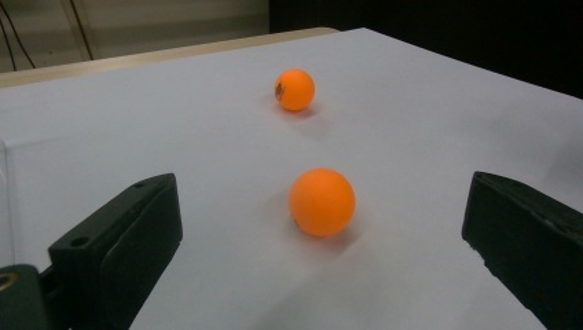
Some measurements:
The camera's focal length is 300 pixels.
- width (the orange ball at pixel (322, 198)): 3.7 cm.
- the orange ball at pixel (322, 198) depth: 16.3 cm.
